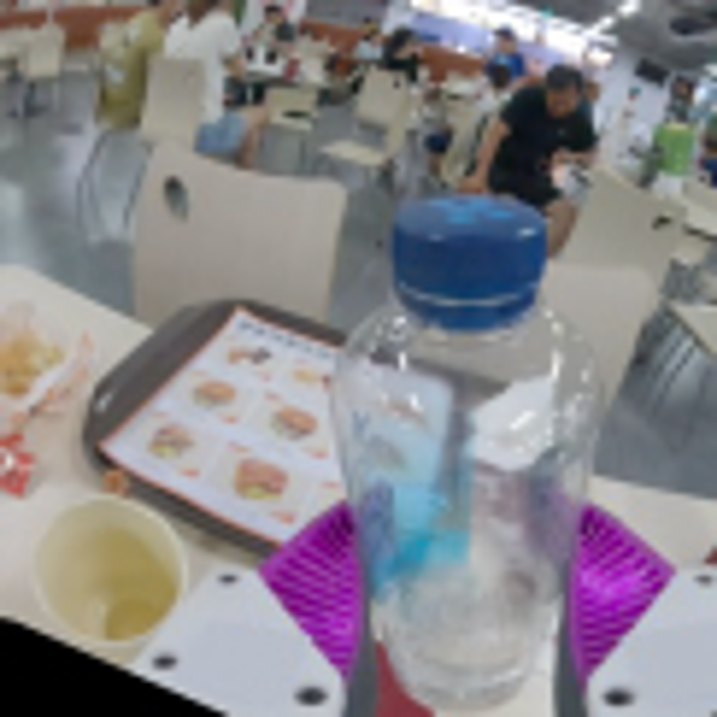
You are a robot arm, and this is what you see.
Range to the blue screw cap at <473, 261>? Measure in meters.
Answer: The camera is 0.08 m from the blue screw cap at <473, 261>.
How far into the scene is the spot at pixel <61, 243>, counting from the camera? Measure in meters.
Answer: It's about 2.29 m away.
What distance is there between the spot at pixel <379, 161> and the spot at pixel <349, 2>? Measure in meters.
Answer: Close to 5.12 m.
